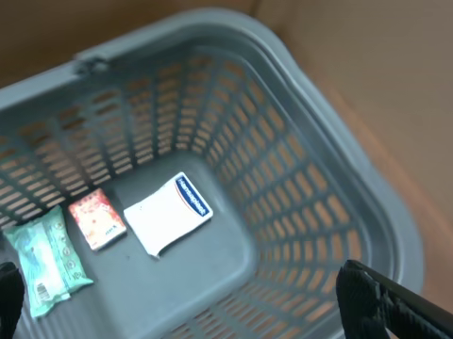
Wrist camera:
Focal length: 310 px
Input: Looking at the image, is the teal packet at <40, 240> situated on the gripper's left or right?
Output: Left
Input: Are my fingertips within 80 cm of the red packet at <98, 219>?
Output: Yep
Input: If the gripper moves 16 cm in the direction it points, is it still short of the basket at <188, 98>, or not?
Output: Yep
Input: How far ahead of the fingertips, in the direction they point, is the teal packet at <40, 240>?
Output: ~255 mm
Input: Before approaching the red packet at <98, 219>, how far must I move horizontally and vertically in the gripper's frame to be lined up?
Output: Left: 117 mm; down: 178 mm
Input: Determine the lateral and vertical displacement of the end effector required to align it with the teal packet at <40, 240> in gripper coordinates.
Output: Left: 191 mm; down: 193 mm
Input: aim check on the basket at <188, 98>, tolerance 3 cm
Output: Yep
